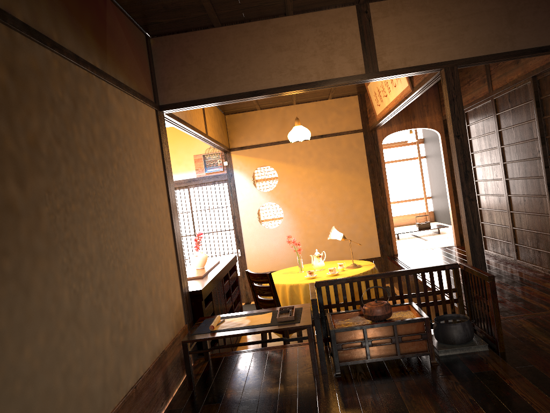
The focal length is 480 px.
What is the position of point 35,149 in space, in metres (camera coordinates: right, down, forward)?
(-0.96, -0.17, 1.90)

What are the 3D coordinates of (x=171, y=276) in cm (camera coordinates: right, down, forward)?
(-76, 62, 350)

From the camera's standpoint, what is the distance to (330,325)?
3187 mm

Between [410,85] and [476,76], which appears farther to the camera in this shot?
[476,76]

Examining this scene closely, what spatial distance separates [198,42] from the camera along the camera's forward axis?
3790 millimetres

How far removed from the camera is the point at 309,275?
5183mm

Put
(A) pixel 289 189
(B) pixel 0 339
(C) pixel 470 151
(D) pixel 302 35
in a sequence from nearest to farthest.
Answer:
(B) pixel 0 339 → (D) pixel 302 35 → (C) pixel 470 151 → (A) pixel 289 189

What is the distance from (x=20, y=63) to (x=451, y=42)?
10.0ft

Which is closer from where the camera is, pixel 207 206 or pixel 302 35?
pixel 302 35

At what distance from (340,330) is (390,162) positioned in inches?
360

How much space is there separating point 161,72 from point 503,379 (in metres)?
3.18

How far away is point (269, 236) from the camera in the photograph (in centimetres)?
766

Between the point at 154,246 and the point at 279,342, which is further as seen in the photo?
the point at 279,342

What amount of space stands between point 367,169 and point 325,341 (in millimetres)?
4311

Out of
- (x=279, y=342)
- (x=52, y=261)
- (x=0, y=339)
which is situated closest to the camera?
(x=0, y=339)

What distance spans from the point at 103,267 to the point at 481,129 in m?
5.26

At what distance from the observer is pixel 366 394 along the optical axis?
2.74 metres

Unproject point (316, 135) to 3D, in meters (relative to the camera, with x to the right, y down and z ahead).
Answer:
(0.67, -0.91, 7.62)

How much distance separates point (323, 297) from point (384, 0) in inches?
114

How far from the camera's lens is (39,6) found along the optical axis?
211cm

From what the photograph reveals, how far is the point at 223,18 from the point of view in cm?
364

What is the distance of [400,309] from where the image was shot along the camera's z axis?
343cm

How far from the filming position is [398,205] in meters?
15.9
